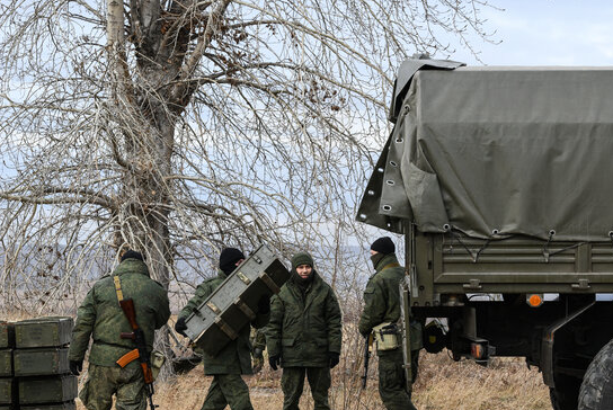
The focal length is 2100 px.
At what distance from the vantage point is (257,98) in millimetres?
25377

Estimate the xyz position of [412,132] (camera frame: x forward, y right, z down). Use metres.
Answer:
(16.12, 0.82, -0.56)

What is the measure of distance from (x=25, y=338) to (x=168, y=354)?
22.5ft

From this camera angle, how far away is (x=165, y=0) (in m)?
28.4

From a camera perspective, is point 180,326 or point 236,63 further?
point 236,63

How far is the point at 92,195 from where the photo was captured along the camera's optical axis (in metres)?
22.7

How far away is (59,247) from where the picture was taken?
22.9 meters

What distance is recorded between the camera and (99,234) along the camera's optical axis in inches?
872

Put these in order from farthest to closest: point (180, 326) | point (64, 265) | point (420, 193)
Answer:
point (64, 265) > point (180, 326) > point (420, 193)

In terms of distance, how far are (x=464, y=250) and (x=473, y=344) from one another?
125 centimetres

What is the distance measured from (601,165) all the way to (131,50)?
11106mm

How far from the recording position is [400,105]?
17501 mm

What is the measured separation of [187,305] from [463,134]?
4160mm

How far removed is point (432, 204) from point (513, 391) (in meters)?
12.8

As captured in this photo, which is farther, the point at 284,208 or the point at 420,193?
the point at 284,208

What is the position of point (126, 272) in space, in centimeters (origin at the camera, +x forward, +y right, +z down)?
(1767, -151, 56)

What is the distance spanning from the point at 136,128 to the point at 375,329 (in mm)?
3913

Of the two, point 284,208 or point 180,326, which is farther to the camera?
point 284,208

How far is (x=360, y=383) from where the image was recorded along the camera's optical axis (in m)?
26.0

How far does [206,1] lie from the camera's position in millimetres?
24797

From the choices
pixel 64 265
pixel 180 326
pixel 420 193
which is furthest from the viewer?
pixel 64 265

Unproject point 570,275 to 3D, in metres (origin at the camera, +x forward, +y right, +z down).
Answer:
(15.40, 1.94, 0.52)

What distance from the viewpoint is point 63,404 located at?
62.5ft
